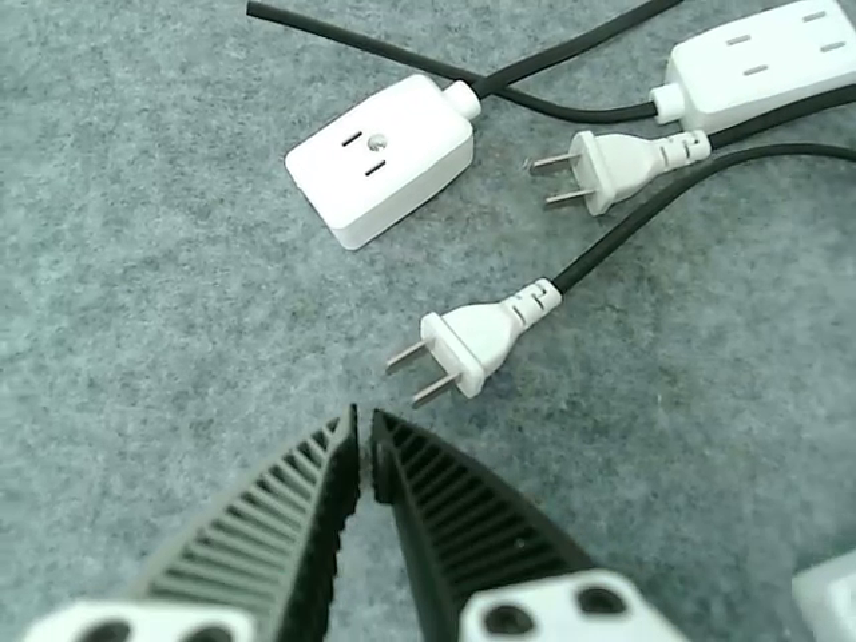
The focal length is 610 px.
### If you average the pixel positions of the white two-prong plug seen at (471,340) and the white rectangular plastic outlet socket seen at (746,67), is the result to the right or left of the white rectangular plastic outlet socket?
left

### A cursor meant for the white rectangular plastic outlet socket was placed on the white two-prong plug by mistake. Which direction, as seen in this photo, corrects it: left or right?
right

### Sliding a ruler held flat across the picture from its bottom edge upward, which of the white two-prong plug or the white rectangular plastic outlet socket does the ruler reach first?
the white two-prong plug

